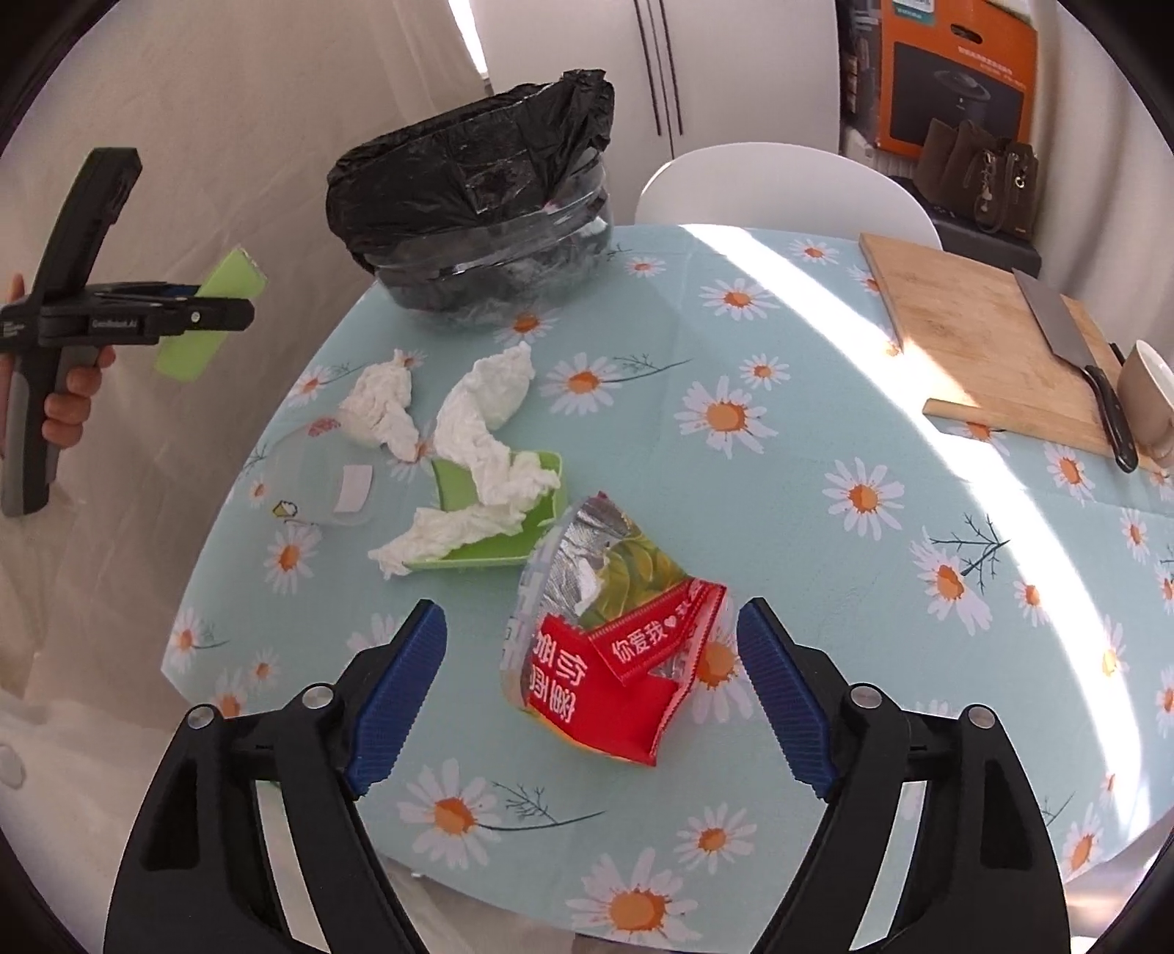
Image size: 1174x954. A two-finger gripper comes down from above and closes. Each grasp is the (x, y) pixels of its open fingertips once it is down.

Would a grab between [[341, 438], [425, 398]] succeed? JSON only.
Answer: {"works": true}

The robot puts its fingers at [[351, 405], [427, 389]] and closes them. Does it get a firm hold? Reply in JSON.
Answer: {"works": true}

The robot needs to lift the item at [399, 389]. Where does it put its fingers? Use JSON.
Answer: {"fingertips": [[340, 434], [427, 400]]}

